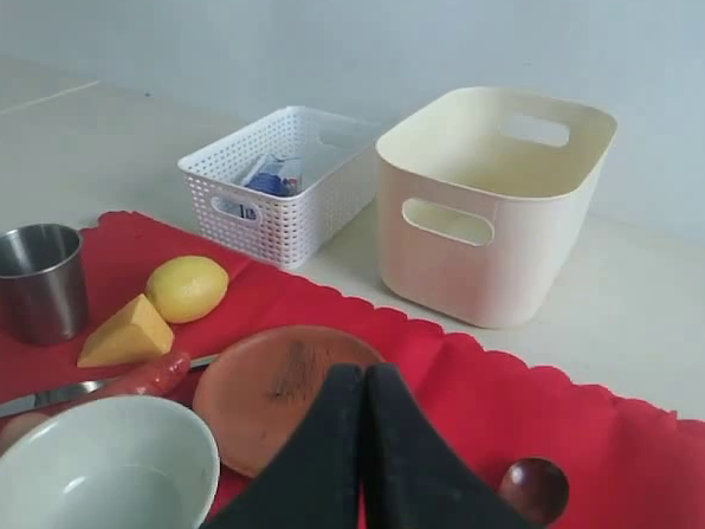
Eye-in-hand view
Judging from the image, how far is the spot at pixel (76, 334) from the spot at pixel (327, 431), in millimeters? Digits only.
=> 477
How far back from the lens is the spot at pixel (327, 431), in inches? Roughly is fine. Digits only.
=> 4
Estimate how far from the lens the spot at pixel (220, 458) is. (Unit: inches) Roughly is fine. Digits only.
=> 16
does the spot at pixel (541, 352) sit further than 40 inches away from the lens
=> no
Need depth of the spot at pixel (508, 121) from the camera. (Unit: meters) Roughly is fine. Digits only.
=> 0.66
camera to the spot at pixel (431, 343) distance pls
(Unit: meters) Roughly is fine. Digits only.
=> 0.50
